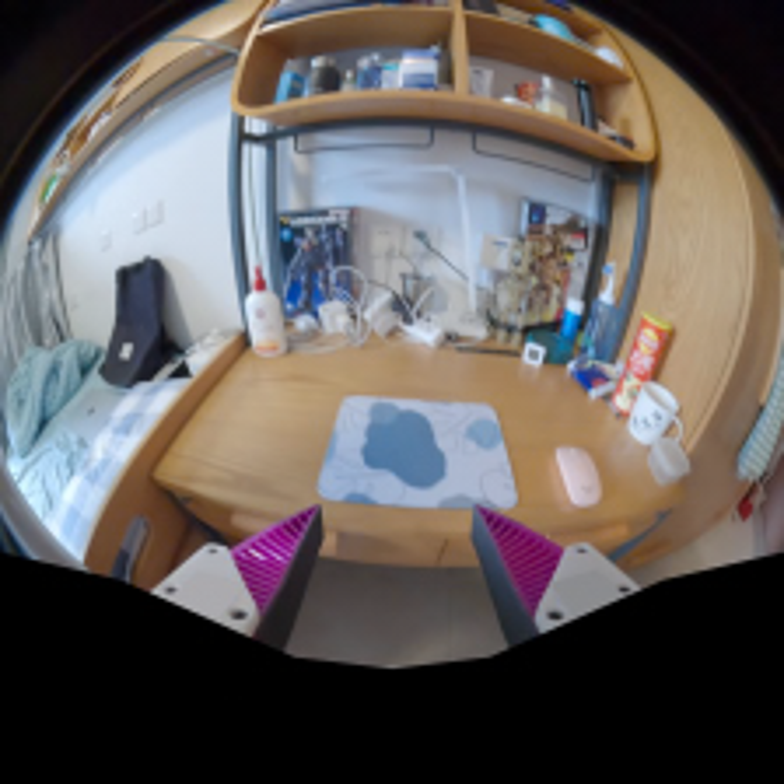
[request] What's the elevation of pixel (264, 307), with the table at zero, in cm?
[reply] It's 12.0 cm up.
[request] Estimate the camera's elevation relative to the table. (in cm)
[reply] The camera is at 33.3 cm.
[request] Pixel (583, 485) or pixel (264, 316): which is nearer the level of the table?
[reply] It's pixel (583, 485).
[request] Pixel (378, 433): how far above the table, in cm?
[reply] Its height is 0.0 cm.
